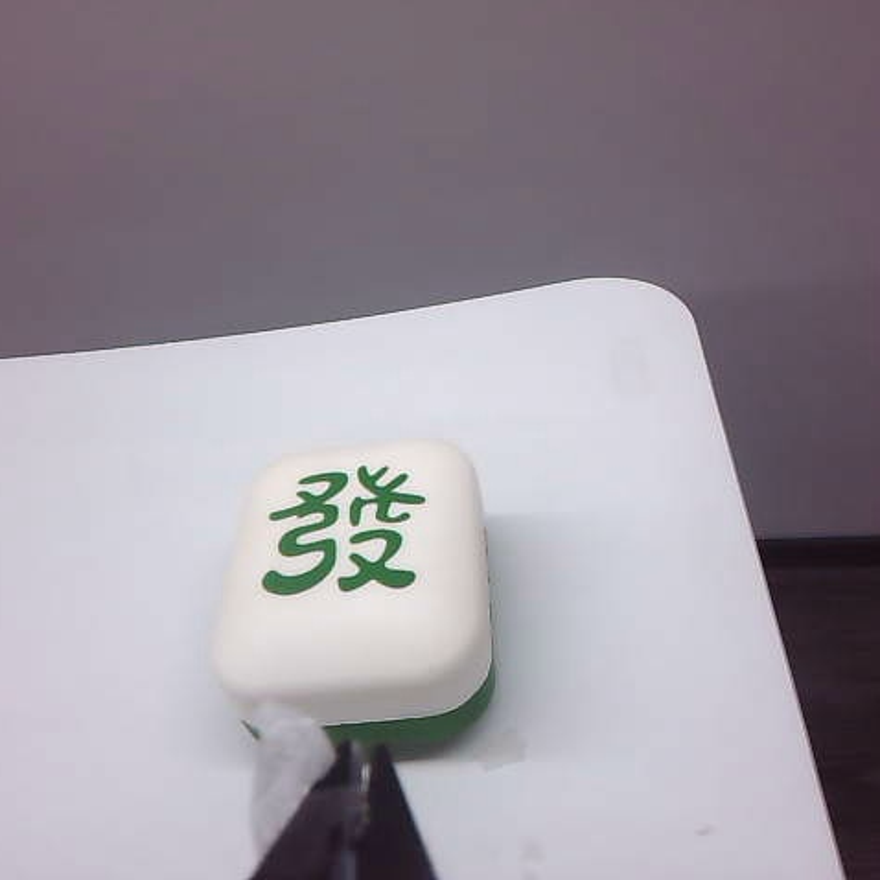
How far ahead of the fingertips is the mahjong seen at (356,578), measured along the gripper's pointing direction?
13.3 cm

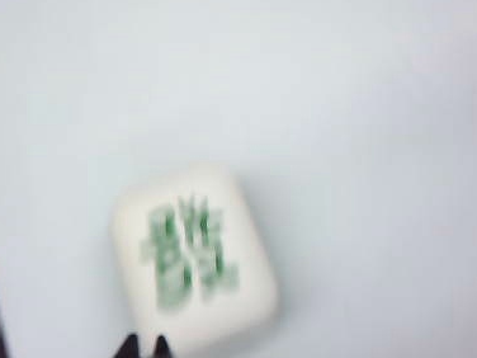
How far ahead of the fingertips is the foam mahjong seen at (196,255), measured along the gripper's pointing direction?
18.9 cm

